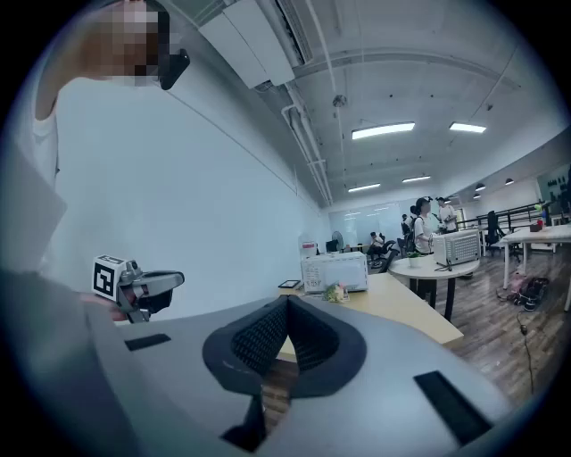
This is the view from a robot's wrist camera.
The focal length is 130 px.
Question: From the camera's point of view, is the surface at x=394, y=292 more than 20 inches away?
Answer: yes

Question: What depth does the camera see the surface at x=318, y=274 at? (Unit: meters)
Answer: about 0.927 meters

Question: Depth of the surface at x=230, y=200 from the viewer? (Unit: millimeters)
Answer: about 984 millimeters

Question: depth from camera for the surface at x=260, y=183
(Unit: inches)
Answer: about 57.5 inches

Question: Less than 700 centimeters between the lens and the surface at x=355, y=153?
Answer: yes

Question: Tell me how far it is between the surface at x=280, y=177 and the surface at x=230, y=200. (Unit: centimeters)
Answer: about 124.9 centimeters

